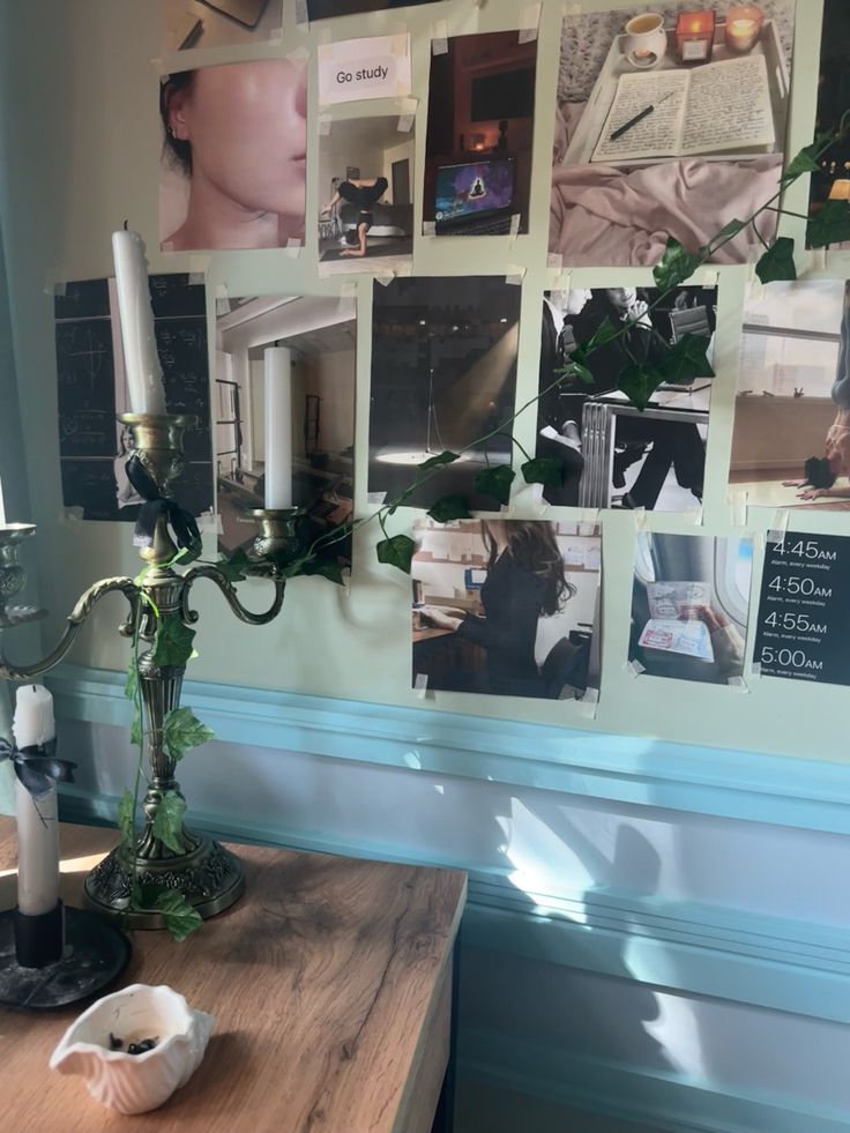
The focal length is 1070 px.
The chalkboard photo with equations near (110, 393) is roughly 10.8 cm across.
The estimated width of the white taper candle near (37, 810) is 2.1 cm.
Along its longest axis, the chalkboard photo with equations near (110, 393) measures 17.8 cm.
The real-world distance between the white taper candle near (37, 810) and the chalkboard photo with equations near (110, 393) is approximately 33.4 cm.
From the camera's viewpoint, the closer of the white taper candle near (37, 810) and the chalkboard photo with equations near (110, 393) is the white taper candle.
